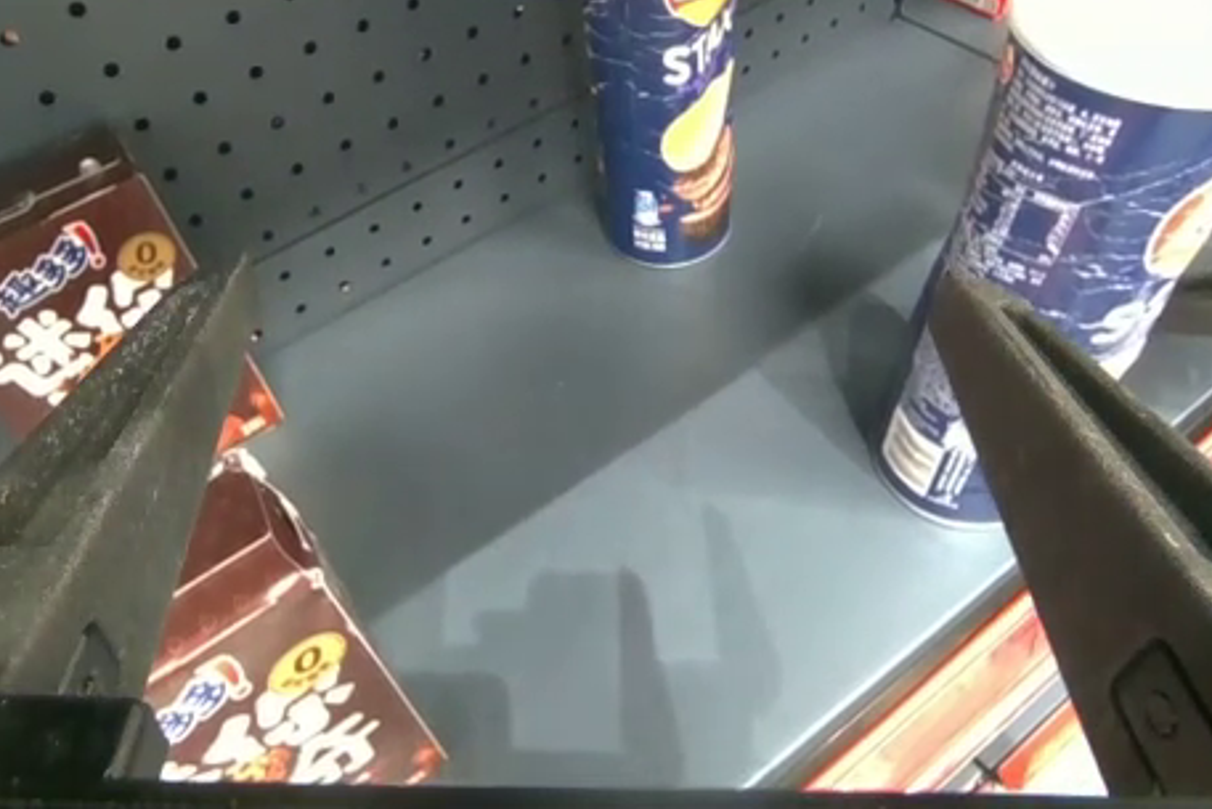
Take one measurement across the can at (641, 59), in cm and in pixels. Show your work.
True size ≈ 5.9 cm
Edge pixels: (592, 59), (733, 59)
Apparent size = 733 - 592 = 141 px
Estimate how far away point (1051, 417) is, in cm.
9.7
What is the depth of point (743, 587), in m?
0.34
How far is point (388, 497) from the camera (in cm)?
38.0
